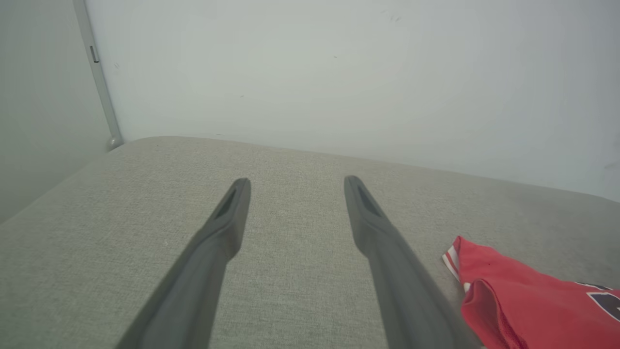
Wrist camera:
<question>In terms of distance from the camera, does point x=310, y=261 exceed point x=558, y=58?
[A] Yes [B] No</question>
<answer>[B]</answer>
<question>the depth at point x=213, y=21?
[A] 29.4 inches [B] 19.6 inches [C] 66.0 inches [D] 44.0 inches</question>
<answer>[B]</answer>
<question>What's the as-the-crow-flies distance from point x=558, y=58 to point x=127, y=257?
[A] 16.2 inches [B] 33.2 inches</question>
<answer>[B]</answer>
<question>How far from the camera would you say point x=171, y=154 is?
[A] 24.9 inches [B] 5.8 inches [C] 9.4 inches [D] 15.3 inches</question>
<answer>[D]</answer>
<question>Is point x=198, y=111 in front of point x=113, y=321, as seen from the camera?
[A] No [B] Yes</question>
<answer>[A]</answer>
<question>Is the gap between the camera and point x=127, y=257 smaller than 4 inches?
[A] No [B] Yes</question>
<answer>[A]</answer>
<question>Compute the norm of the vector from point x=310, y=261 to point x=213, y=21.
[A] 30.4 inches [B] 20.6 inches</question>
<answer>[B]</answer>
